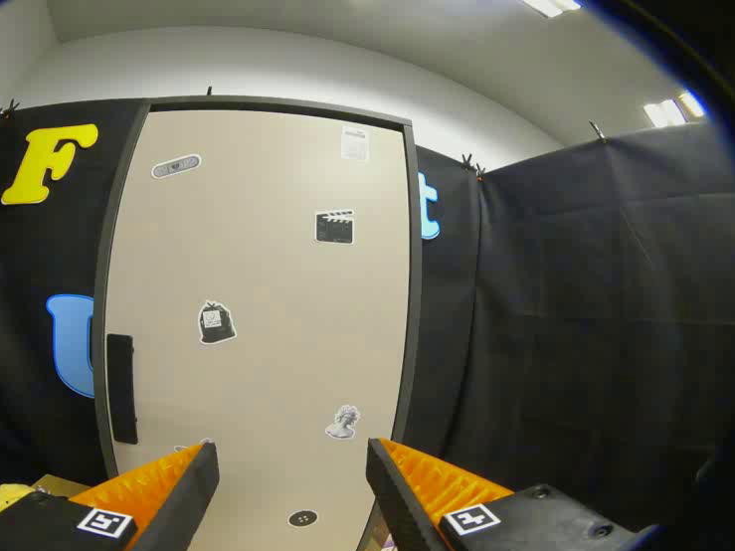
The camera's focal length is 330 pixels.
Prompt: Could you tell me how far apart the spot at pixel (422, 531) and the spot at pixel (242, 150) really are?
Response: 42.3 cm

Prompt: For the spot at pixel (490, 308) and the spot at pixel (287, 371), whose distance to the camera is larger?
Response: The spot at pixel (490, 308)

Prompt: Does the spot at pixel (33, 182) lie farther from the camera than the spot at pixel (459, 90)?
Response: No

